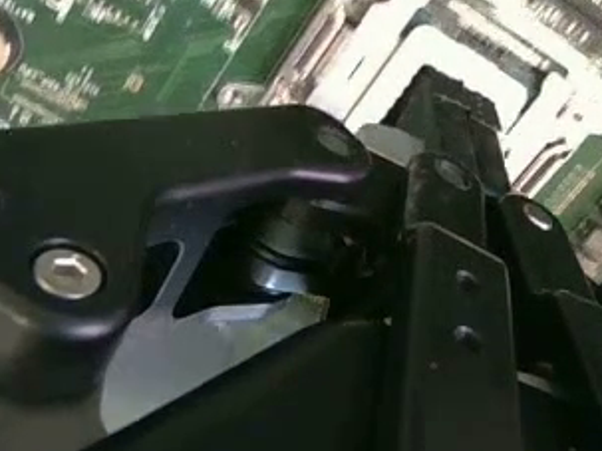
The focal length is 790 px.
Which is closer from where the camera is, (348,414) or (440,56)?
(348,414)

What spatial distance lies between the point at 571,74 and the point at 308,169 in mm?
135

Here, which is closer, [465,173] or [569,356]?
[569,356]

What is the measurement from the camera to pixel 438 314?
0.087 metres

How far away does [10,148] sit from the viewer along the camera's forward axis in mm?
86

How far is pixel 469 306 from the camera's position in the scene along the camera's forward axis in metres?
0.090

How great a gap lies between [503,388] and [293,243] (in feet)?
0.135

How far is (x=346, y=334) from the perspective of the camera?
8.9 cm

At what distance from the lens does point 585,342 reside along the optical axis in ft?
0.306

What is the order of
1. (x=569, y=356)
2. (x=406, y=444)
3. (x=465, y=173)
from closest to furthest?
(x=406, y=444)
(x=569, y=356)
(x=465, y=173)

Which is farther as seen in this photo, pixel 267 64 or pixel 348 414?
pixel 267 64

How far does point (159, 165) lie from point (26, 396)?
0.100 feet

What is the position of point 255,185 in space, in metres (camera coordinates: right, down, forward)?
(-0.006, -0.005, 0.102)

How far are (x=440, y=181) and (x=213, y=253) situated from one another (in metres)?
0.037

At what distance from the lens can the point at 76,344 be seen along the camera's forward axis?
7.2cm

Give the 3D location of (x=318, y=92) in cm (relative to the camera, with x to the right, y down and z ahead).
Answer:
(0.5, -3.7, 21.7)

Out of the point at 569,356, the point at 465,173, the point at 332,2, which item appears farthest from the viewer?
the point at 332,2

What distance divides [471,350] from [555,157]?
0.507 ft

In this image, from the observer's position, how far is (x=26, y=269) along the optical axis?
7.4 cm

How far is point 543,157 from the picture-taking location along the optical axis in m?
0.225

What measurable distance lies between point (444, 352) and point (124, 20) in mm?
165

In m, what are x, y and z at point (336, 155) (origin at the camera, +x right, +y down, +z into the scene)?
(0.005, -0.010, 0.113)

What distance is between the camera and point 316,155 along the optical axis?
0.363ft
